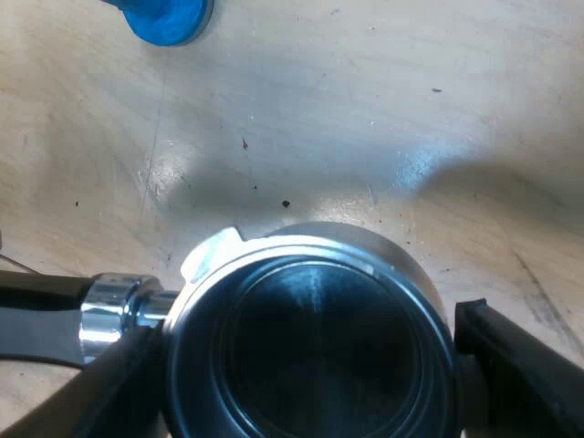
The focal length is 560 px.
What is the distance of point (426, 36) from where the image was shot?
25.8cm

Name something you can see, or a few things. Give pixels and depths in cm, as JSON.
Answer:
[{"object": "blue tamper", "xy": [169, 16], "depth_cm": 28.4}, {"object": "metal holder", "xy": [310, 245], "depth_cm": 10.4}]

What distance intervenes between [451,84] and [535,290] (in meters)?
0.102

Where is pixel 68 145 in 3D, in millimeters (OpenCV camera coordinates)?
(-140, -51, 340)

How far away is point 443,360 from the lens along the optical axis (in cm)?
10.3

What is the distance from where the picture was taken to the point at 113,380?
87 mm

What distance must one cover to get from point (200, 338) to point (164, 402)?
0.015 metres

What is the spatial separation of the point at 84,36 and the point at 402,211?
209mm

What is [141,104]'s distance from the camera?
318 mm

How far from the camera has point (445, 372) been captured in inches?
4.04

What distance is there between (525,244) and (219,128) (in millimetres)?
166

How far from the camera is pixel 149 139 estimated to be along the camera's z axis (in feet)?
1.048

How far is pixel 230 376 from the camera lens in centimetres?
13.0

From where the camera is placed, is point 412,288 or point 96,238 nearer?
point 412,288

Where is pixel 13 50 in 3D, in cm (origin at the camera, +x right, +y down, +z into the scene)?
(-17.6, -11.0, 34.5)

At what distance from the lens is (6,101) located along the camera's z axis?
35.3cm

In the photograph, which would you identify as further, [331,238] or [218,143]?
[218,143]

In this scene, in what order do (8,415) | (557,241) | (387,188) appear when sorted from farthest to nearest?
(8,415) > (387,188) > (557,241)
